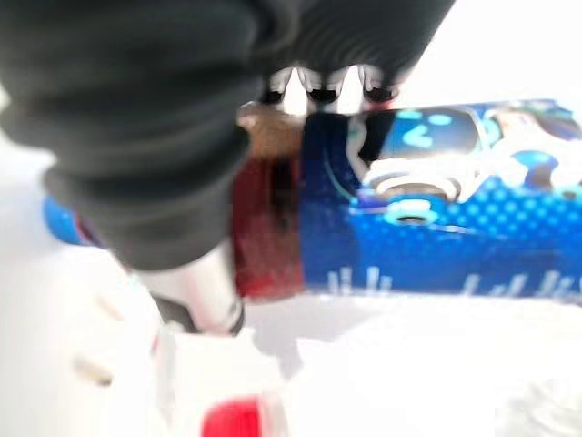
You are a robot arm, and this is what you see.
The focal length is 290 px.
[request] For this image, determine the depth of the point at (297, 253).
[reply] 7.8 cm
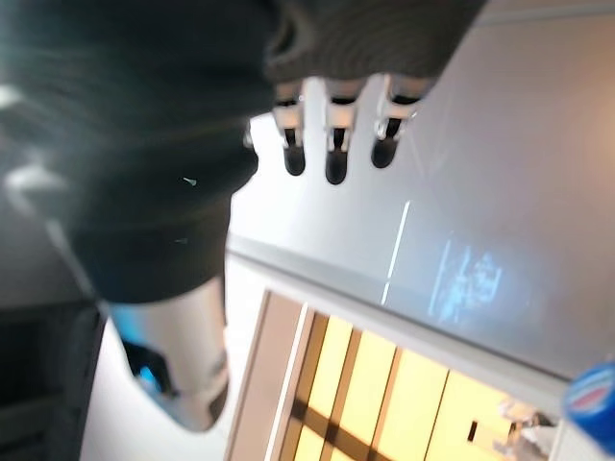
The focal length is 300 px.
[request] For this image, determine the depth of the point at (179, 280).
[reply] 6.7 cm
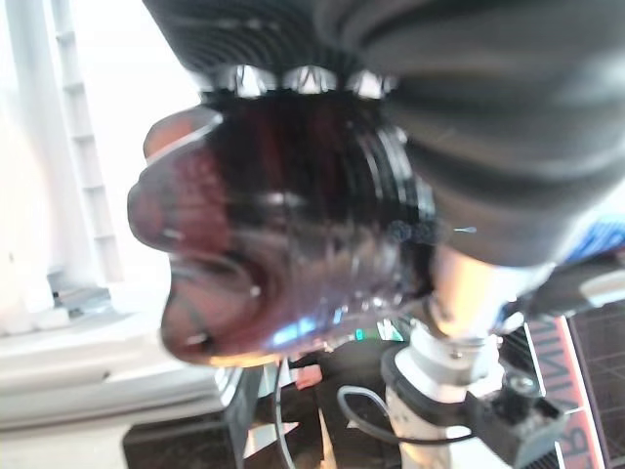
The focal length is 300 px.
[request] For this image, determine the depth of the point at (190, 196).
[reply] 8.9 cm
